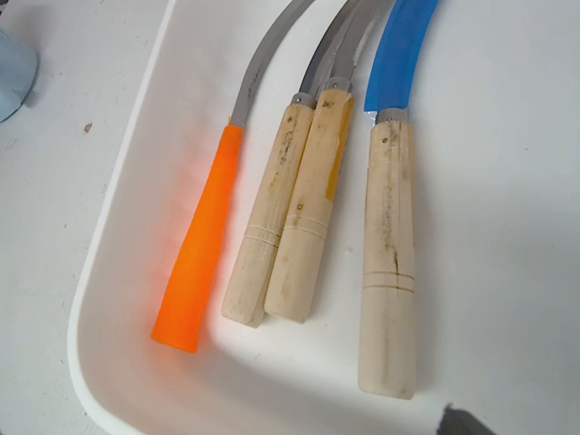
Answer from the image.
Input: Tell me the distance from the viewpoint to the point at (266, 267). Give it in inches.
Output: 9.5 in from the camera.
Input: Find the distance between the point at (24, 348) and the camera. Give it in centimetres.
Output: The point at (24, 348) sits about 30.4 cm away.
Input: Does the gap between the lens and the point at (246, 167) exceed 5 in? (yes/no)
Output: Yes
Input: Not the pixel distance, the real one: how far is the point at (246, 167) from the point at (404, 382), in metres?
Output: approx 0.148 m
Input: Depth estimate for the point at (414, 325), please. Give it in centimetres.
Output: Somewhere near 21.5 cm.
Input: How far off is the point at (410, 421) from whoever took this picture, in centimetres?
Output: I'd say 21.3 cm.
